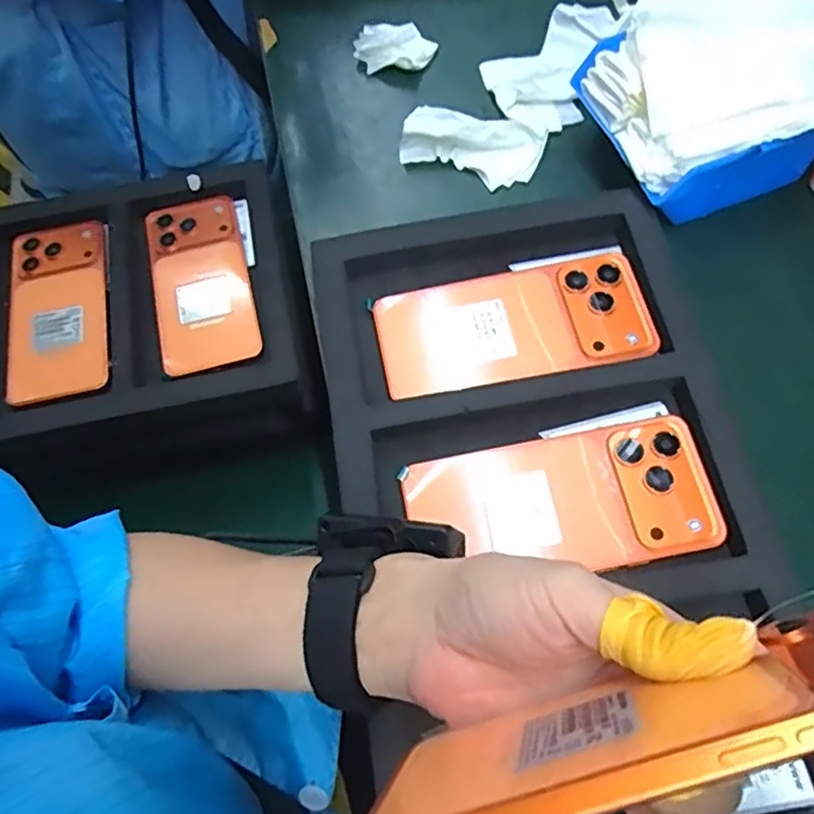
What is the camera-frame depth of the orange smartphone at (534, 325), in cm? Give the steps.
Edge pixels: (378, 349), (646, 301)
Physical size across the line of sight ≈ 16.7 cm
Apparent size = √((646 − 378)² + (349 − 301)²) = 272 px
Focal length ≈ 650 px
Distance from the camera = focal length × physical size ÷ apparent size = 650 × 16.7 ÷ 272 = 39.9 cm
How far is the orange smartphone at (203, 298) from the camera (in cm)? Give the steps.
Edge pixels: (184, 203), (214, 368)
Physical size across the line of sight ≈ 13.8 cm
Apparent size = √((214 − 184)² + (368 − 203)²) = 168 px
Distance from the camera = focal length × physical size ÷ apparent size = 650 × 13.8 ÷ 168 = 53.4 cm
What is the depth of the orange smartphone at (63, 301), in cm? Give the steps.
Edge pixels: (58, 227), (58, 399)
Physical size across the line of sight ≈ 13.7 cm
Apparent size = 399 − 227 = 172 px
Distance from the camera = focal length × physical size ÷ apparent size = 650 × 13.7 ÷ 172 = 51.8 cm
